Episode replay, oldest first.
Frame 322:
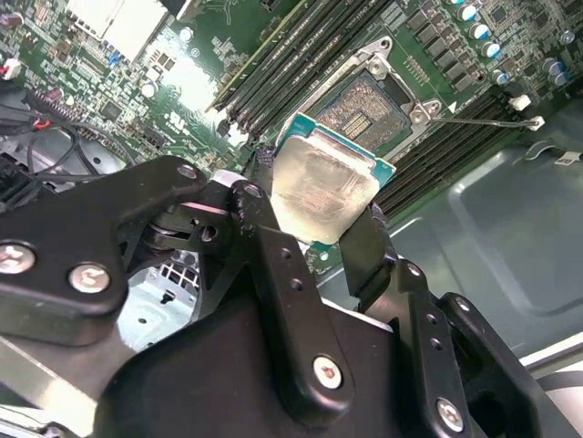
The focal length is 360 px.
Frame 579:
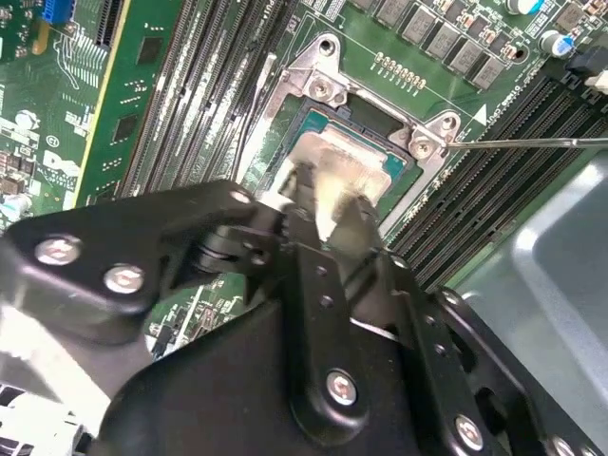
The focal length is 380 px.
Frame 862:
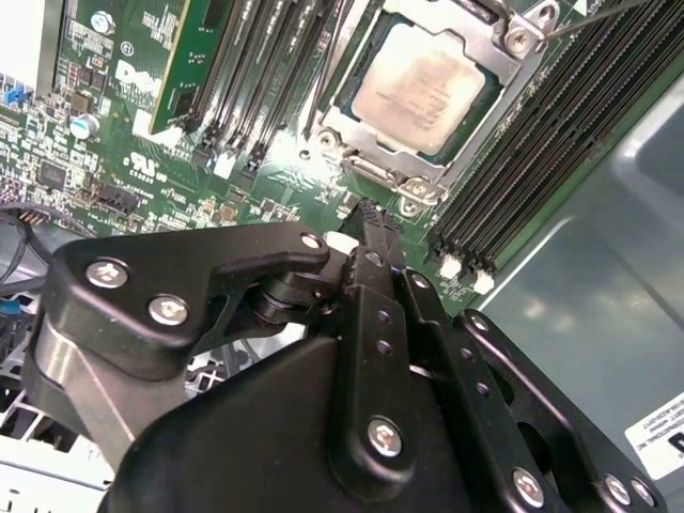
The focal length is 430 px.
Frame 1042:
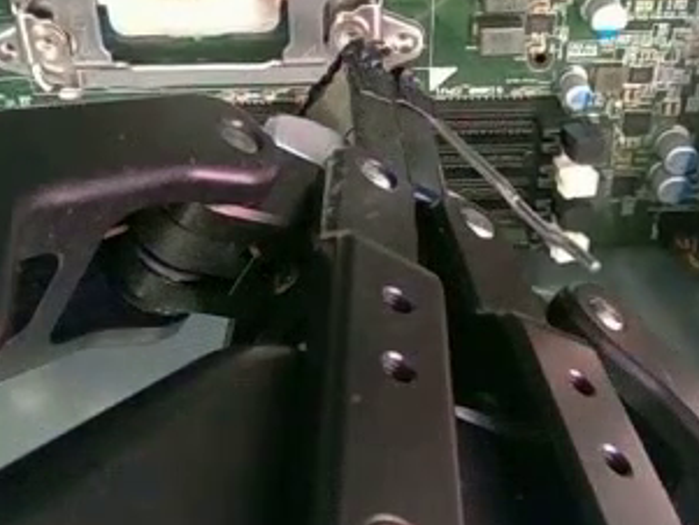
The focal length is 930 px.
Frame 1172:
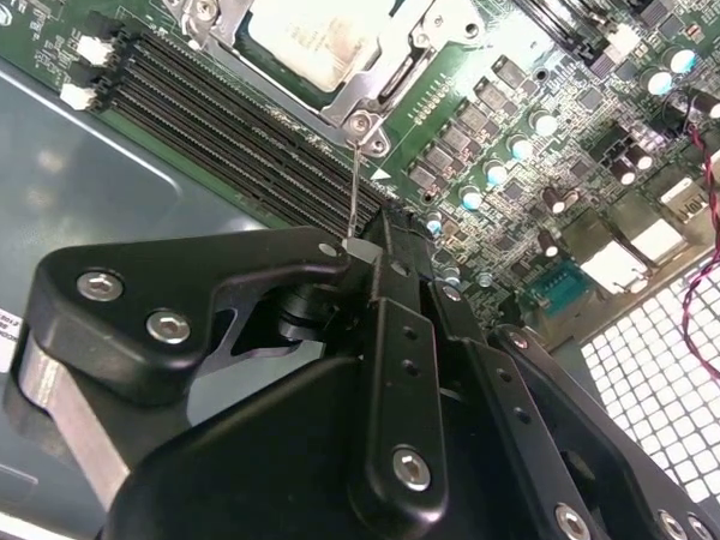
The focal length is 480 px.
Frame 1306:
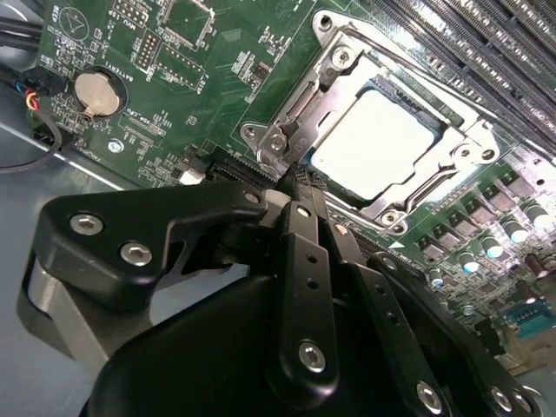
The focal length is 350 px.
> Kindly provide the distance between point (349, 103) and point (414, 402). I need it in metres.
0.112
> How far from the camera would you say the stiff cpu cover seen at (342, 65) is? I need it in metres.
0.134
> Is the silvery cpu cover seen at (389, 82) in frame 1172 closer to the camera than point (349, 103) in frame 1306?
no
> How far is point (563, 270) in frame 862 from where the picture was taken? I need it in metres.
0.187
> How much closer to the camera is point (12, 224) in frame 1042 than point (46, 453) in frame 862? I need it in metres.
0.118
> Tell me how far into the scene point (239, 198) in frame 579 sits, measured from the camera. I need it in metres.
0.111
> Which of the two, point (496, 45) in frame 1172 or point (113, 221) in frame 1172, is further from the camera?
point (113, 221) in frame 1172
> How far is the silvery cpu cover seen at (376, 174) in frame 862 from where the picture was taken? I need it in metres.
0.190
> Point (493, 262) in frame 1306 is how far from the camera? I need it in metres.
0.193
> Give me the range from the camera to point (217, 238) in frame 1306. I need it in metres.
0.106
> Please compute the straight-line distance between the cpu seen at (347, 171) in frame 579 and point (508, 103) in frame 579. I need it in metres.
0.067
